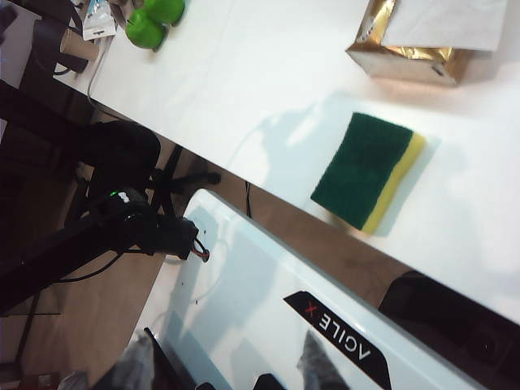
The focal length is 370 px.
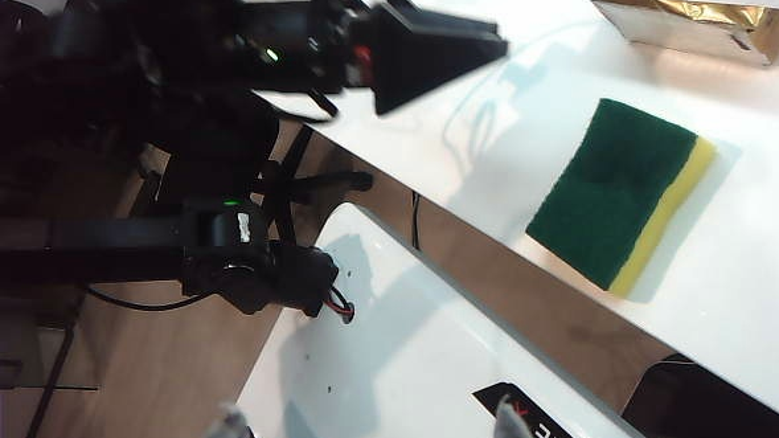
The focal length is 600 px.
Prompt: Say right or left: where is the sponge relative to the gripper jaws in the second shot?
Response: right

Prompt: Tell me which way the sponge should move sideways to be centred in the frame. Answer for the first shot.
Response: left

